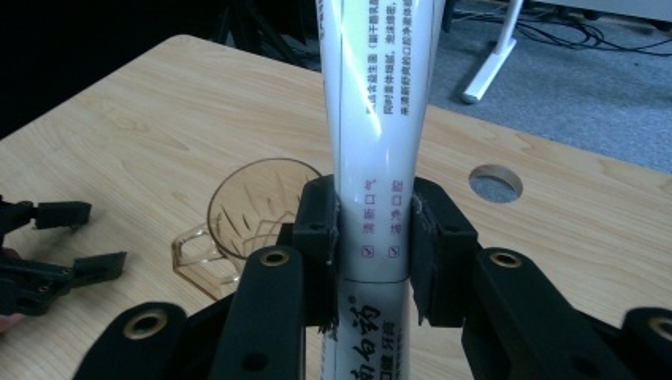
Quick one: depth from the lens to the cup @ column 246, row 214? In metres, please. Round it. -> 0.26 metres
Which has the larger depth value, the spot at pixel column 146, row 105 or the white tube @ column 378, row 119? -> The spot at pixel column 146, row 105
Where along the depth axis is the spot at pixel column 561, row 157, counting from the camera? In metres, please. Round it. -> 0.35 metres
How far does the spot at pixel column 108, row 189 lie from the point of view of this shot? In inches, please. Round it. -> 15 inches
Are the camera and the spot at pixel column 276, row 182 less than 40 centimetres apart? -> Yes
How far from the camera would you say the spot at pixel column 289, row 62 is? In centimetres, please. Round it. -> 145 centimetres
